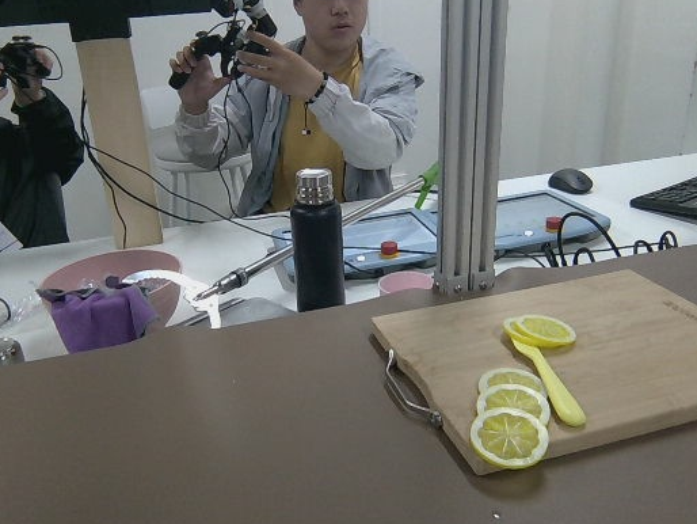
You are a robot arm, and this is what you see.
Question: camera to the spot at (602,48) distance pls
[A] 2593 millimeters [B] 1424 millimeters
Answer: [A] 2593 millimeters

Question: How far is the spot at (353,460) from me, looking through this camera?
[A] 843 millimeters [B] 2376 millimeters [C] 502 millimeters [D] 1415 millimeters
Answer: [C] 502 millimeters

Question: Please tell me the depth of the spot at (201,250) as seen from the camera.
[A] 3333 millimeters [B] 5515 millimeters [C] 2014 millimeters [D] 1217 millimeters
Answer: [D] 1217 millimeters

